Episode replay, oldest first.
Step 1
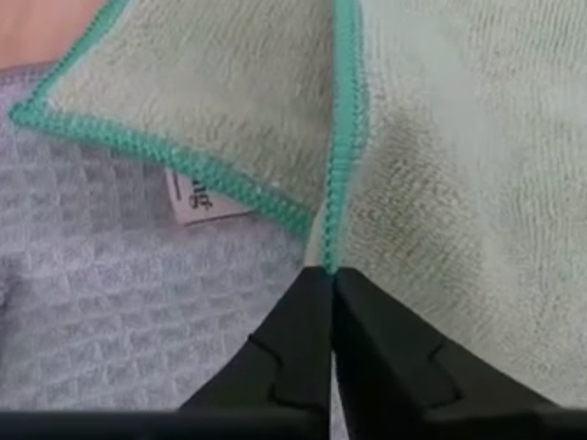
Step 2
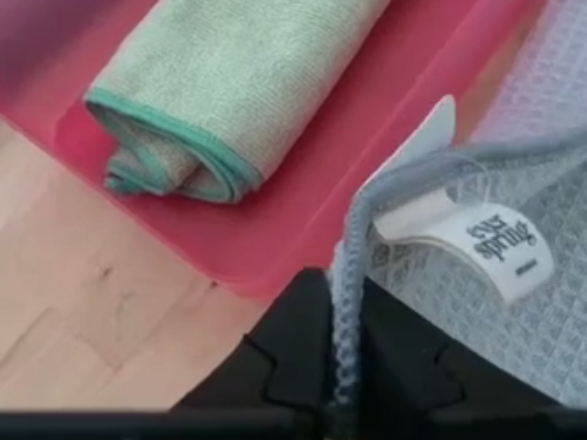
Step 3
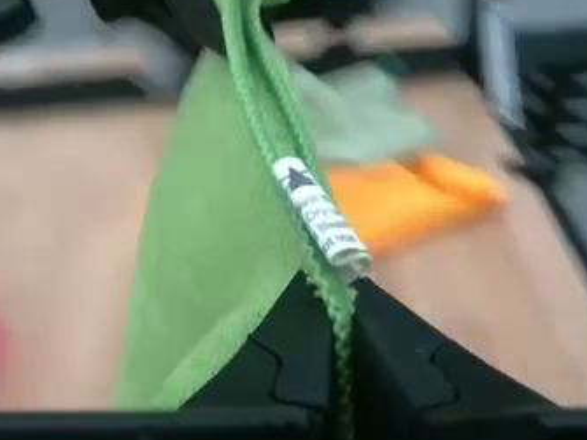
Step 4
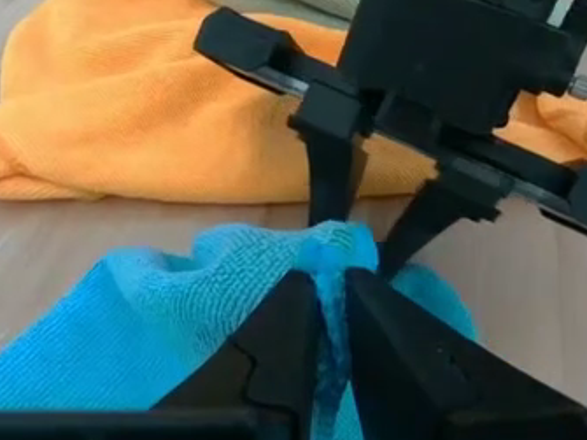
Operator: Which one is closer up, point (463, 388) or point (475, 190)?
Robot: point (463, 388)
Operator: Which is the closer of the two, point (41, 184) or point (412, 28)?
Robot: point (412, 28)
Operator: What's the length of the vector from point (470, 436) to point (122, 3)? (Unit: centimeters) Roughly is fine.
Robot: 33
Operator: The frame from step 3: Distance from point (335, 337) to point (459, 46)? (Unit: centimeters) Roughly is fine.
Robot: 73
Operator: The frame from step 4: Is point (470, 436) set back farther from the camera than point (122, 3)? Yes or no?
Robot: no
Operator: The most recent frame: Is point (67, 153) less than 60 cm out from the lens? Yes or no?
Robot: yes
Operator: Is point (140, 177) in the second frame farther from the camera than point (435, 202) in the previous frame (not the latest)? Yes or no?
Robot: no
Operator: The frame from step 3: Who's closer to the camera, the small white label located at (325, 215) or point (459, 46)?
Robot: small white label located at (325, 215)
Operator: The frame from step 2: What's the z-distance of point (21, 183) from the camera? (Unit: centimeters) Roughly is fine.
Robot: 28
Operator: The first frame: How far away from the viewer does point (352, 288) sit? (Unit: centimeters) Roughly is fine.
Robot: 9
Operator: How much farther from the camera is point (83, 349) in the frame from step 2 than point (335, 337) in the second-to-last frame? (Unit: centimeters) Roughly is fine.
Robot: 15
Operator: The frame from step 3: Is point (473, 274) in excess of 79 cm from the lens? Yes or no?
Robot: no
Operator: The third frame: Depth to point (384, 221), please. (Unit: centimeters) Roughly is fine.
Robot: 54
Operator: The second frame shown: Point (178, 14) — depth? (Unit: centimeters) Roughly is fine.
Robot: 25
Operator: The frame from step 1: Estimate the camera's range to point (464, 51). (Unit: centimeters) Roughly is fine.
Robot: 16
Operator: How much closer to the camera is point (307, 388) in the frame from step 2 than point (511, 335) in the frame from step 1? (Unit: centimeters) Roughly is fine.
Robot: 8
